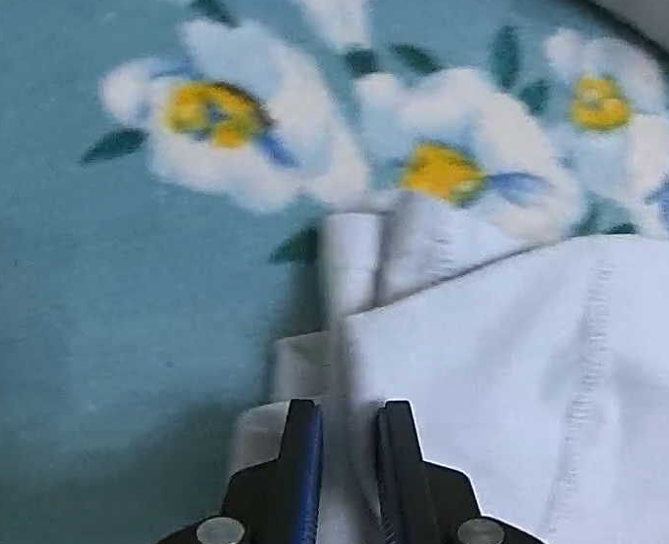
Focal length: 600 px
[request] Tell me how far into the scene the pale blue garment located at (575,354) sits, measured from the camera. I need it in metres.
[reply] 0.16
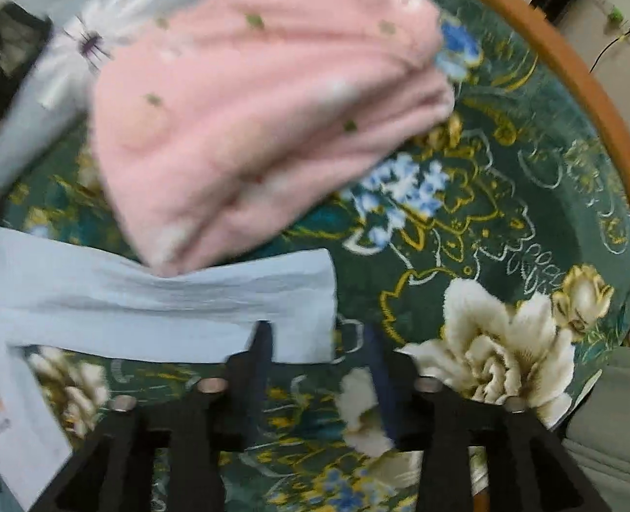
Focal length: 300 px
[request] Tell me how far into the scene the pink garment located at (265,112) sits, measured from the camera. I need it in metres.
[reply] 0.17
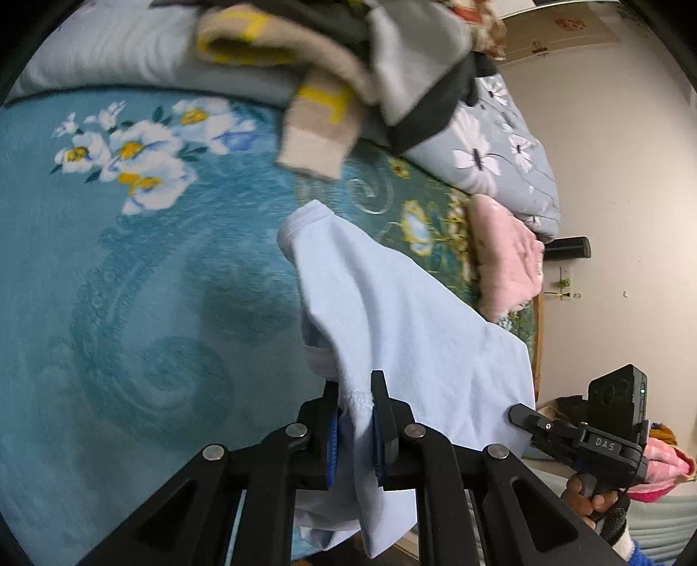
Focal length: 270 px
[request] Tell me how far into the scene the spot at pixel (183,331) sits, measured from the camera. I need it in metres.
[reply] 0.20
